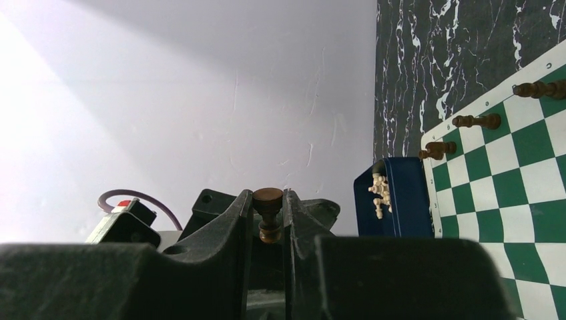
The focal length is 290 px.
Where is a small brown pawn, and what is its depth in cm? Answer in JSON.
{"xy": [488, 121], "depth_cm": 31.4}
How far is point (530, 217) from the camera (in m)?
0.278
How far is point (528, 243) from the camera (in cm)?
28.0
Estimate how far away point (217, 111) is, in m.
0.696
